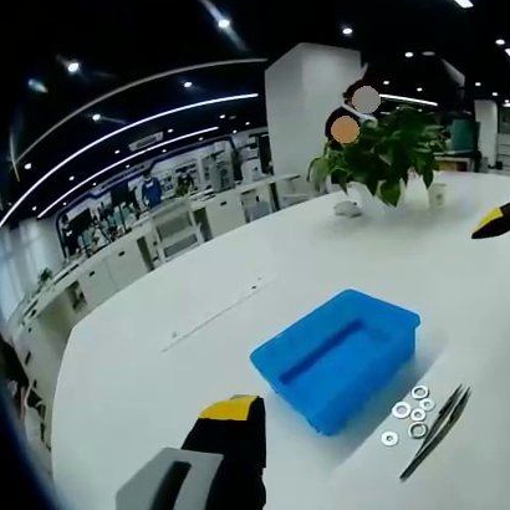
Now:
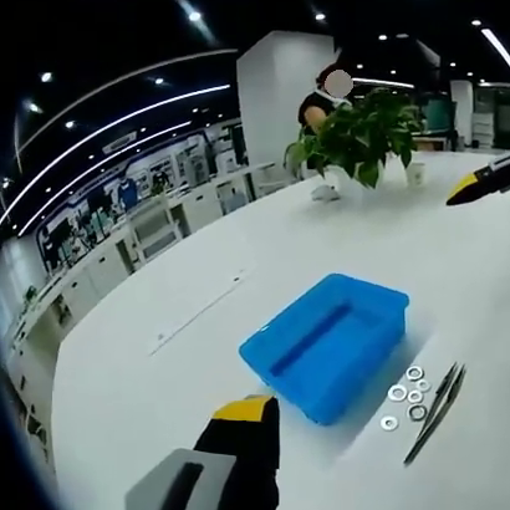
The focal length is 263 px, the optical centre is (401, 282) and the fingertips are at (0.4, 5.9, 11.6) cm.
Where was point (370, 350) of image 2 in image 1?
[377, 366]
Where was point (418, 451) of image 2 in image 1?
[416, 467]
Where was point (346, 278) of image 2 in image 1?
[360, 294]
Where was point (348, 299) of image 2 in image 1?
[361, 315]
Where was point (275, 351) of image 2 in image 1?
[286, 360]
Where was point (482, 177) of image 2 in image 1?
[507, 212]
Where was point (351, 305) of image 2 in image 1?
[363, 321]
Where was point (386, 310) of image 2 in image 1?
[397, 328]
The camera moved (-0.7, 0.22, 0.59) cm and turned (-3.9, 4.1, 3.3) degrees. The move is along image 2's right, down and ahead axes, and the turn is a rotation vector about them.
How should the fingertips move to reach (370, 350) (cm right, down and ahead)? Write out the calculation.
In image 1: (377, 366)
Lens distortion: small
Corrected for the turn = (377, 366) rotated by (3.9, -4.1, -3.3) degrees = (363, 349)
Parallax in x = 363 - 370 = -7 px, too small to triangulate
Depth by eye ≈ 25.1 cm
Right of the camera ≈ -3.1 cm
Down from the camera ≈ 6.6 cm
From the fingertips = (right, down, depth) - fingertips = (-3.1, 6.6, 25.1) - (0.4, 5.9, 11.6) = (-3.5, 0.7, 13.5) cm
Would closing now pinch that exact spot? no
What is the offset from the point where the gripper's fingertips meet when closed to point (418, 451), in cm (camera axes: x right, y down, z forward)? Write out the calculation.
In image 1: (416, 467)
Lens distortion: too large to triangulate
Depth by eye ≈ 19.5 cm
Right of the camera ≈ 1.5 cm
Down from the camera ≈ 14.7 cm
From the fingertips = (right, down, depth) - fingertips = (1.5, 14.7, 19.5) - (0.4, 5.9, 11.6) = (1.1, 8.8, 7.9) cm
Would closing now pinch that exact spot? no
